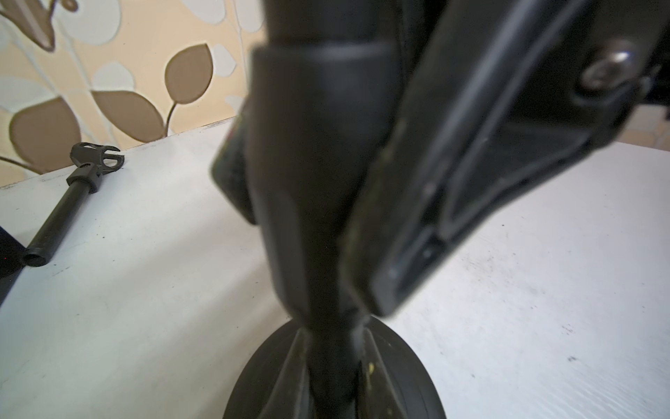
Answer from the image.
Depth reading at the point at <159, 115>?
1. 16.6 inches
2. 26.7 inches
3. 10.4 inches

1

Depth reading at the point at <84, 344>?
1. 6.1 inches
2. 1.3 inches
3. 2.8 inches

1

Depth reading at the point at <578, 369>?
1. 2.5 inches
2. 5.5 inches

2

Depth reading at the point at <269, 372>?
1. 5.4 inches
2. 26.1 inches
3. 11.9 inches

1

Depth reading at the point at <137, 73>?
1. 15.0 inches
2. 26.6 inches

1

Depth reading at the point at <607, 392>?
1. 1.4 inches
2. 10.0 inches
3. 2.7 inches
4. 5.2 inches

4

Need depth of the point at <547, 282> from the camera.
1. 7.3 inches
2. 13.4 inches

1

